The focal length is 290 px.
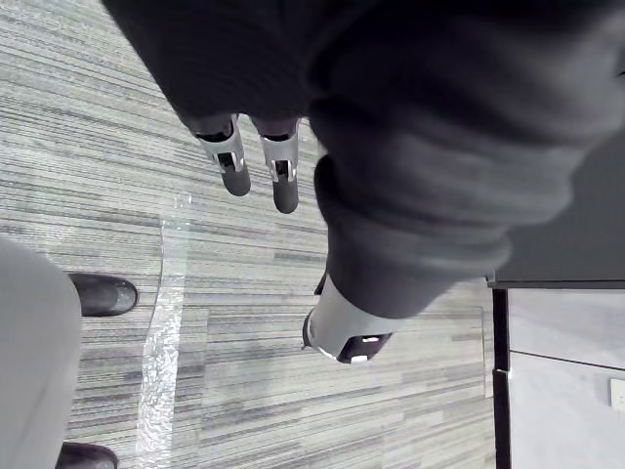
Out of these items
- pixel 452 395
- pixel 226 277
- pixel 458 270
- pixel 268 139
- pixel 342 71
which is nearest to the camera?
pixel 342 71

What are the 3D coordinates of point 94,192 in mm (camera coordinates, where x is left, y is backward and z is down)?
(371, -492, -87)

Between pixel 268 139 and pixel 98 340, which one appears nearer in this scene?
pixel 268 139

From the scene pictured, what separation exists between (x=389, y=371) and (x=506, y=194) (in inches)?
33.77

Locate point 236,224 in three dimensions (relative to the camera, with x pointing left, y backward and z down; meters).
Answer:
(0.173, -0.622, -0.044)

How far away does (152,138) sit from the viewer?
0.54 metres

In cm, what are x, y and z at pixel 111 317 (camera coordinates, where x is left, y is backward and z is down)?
(35.0, -50.4, 12.1)

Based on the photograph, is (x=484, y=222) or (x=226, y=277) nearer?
(x=484, y=222)

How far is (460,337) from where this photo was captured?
101.6cm

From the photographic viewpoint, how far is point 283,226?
680mm

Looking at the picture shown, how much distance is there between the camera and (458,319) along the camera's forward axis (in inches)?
40.03

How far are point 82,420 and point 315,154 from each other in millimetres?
680

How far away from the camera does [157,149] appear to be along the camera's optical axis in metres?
0.54

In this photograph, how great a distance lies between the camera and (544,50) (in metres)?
0.05

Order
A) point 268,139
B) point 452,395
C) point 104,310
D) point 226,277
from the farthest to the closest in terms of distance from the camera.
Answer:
point 452,395 > point 226,277 > point 104,310 > point 268,139

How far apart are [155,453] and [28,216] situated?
0.45 metres

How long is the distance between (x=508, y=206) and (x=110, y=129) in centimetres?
62.0

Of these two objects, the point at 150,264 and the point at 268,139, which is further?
the point at 150,264

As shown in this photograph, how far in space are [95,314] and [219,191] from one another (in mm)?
297

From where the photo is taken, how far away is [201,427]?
1.879 ft

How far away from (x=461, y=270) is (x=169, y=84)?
9.7cm

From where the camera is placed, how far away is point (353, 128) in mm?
64

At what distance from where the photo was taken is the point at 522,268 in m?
0.65
